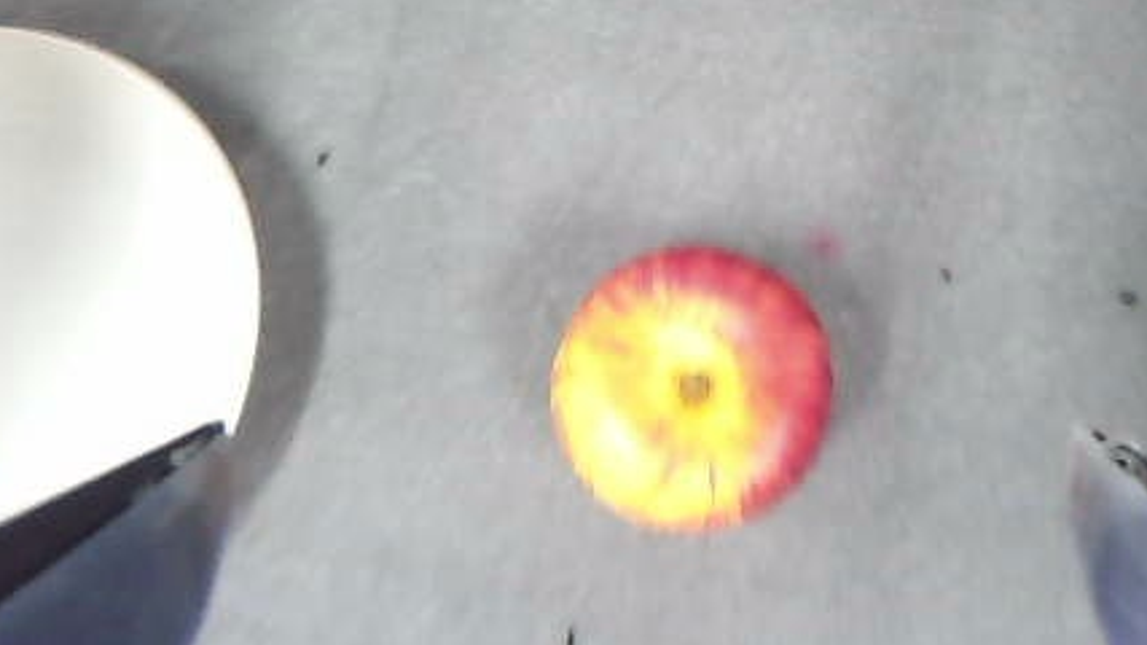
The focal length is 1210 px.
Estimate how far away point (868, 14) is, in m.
0.393
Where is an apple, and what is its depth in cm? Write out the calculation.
Location: (691, 374)
Edge pixels: (691, 248), (691, 528)
Size in the image = 528 - 248 = 280 px
Real size ≈ 6.8 cm
Depth = focal length * real size / size in the image = 1210 * 6.8 / 280 = 29.4 cm
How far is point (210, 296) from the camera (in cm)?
36.3
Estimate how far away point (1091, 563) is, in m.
0.119
